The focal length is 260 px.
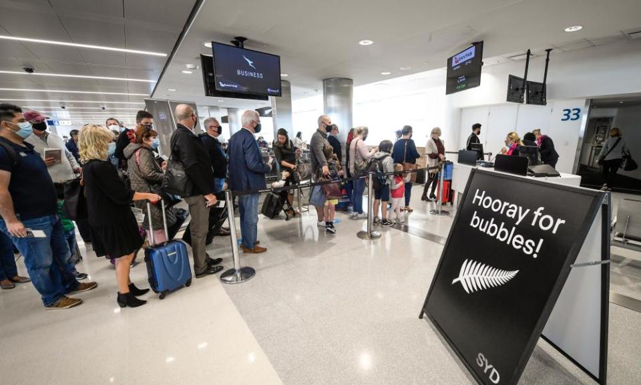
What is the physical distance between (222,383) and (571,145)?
8.99 m

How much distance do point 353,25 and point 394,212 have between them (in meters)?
3.19

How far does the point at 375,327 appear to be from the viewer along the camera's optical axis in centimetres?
206

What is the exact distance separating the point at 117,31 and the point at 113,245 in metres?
3.44

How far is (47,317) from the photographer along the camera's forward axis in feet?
7.59

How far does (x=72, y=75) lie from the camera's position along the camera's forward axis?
20.9 ft

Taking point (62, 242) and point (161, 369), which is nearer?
point (161, 369)

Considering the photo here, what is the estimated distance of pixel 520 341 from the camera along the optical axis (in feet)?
4.15

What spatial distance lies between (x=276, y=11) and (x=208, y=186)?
227 centimetres

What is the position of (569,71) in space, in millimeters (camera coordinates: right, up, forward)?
(6016, 2931, 6355)

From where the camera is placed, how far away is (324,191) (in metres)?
3.86

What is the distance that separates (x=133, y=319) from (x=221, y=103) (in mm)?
13073

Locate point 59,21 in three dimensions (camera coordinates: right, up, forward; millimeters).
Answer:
(-3464, 2261, 3482)

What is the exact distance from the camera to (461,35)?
4062 mm

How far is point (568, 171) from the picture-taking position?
269 inches

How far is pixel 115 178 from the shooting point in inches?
81.7

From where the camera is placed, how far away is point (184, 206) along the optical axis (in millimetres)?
5555

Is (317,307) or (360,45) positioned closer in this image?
(317,307)

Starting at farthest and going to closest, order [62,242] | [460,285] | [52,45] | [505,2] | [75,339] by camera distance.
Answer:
1. [52,45]
2. [505,2]
3. [62,242]
4. [75,339]
5. [460,285]

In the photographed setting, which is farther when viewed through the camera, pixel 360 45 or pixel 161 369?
pixel 360 45

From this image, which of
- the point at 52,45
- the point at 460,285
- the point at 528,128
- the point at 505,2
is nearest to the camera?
the point at 460,285

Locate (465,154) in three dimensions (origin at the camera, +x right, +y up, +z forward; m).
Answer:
(2.42, 0.64, 4.40)

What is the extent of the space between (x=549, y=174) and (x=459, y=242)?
6.08ft
